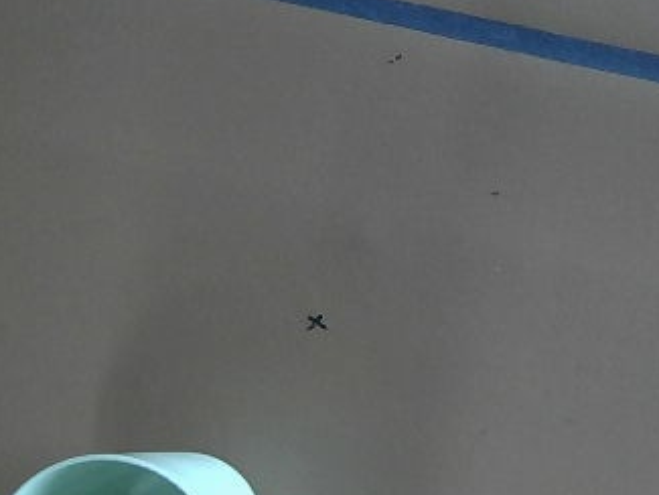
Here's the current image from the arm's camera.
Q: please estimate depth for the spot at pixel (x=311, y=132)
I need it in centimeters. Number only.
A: 36.8
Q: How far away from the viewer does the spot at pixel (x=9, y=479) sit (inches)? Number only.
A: 14.9
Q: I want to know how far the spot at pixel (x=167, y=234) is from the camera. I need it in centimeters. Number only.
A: 37.5
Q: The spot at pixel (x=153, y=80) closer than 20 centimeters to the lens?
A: nope
